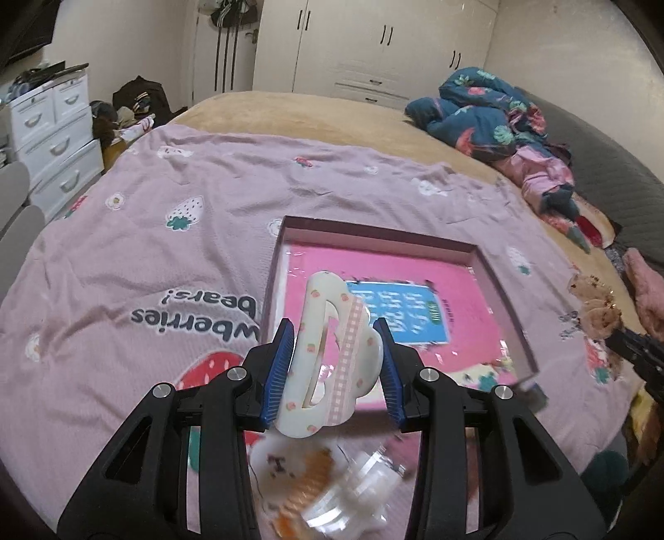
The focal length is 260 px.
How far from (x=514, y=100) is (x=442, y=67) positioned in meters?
1.64

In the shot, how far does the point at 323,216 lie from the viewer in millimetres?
377

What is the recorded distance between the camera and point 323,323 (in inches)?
4.23

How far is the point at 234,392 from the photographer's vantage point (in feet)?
0.23

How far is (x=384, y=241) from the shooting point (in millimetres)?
347

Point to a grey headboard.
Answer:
(601, 166)

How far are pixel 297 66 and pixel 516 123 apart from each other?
1.98 metres

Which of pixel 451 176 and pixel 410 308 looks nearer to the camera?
pixel 410 308

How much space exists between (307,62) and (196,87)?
4.902 feet

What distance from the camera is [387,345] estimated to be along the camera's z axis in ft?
0.32

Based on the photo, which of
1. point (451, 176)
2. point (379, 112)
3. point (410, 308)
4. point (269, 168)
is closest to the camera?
point (410, 308)

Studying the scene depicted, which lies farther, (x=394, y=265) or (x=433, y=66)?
(x=433, y=66)

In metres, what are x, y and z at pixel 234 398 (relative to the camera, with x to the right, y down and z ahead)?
(-0.030, 0.041, 0.067)

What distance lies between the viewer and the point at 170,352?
0.642ft

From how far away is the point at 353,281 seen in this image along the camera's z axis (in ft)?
1.00

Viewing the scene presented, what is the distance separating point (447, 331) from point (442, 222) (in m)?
0.23

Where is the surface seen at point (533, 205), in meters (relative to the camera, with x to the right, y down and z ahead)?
(0.741, -0.216, 0.702)

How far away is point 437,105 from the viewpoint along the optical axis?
3.468 feet
